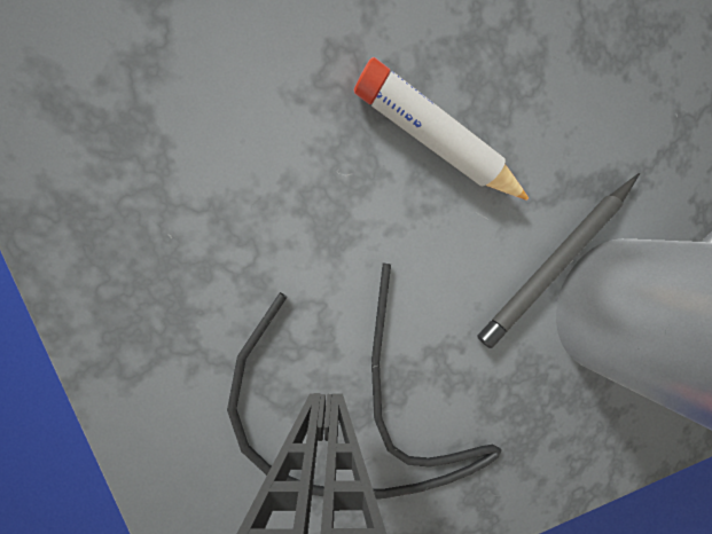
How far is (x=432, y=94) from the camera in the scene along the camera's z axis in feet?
0.485

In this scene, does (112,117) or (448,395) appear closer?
(112,117)

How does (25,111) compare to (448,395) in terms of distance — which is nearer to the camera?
(25,111)

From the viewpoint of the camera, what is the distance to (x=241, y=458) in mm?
156

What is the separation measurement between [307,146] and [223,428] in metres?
0.145

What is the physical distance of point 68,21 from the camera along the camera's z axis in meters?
0.119

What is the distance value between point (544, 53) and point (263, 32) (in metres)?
0.140

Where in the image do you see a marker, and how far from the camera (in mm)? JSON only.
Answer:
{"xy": [435, 128], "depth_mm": 135}

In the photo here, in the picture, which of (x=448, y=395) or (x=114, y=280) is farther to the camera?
(x=448, y=395)

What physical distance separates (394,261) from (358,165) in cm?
5.1

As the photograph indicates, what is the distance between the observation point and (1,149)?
4.78 inches

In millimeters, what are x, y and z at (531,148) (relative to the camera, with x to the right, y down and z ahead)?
(94, -64, 161)

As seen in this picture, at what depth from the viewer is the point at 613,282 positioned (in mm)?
150

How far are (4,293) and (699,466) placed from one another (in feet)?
8.338

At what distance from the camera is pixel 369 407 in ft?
0.541

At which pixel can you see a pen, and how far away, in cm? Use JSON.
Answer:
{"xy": [554, 265], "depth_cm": 16.3}

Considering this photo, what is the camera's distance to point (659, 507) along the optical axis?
1279 mm

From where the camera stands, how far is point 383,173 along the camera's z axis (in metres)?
0.149

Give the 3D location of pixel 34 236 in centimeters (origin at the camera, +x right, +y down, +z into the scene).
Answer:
(-13.4, -1.3, 12.7)
